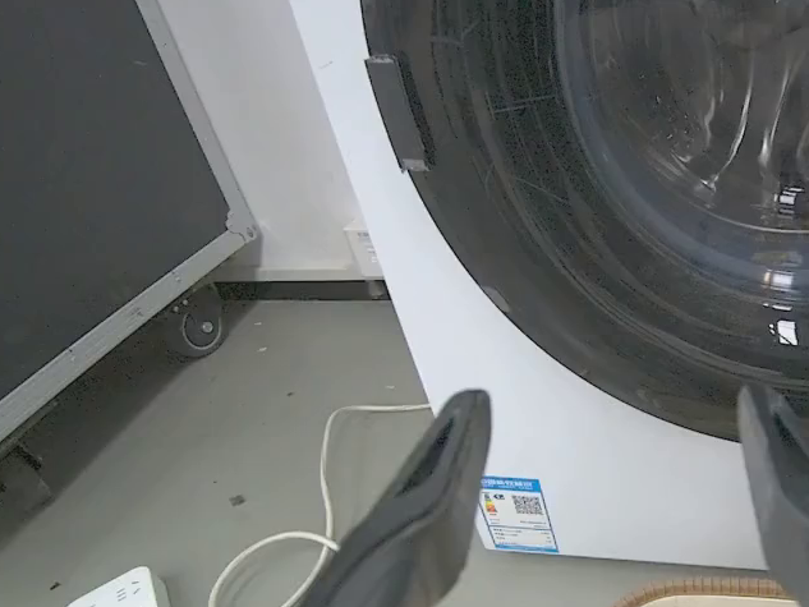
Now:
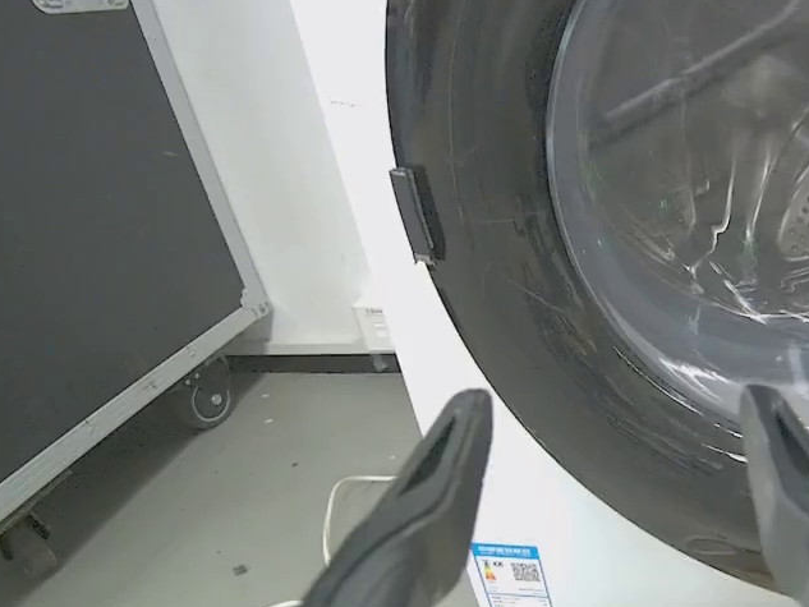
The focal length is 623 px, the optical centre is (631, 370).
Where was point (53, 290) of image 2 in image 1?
[23, 211]
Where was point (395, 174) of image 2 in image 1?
[373, 62]
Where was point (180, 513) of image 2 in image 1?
[174, 443]
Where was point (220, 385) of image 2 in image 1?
[210, 312]
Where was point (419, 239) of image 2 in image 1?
[407, 140]
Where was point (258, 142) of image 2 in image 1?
[234, 50]
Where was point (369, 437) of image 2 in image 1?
[365, 366]
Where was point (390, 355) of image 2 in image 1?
[381, 282]
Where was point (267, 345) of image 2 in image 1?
[258, 271]
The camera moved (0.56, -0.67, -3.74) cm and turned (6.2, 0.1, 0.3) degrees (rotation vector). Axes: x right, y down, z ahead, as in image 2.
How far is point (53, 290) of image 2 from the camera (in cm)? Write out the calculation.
Match in image 1: (23, 211)
Lens distortion: too large to triangulate
Depth ≈ 78.1 cm
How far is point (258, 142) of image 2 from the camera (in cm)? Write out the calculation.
Match in image 1: (234, 50)
Lens distortion: too large to triangulate
Depth ≈ 100.4 cm
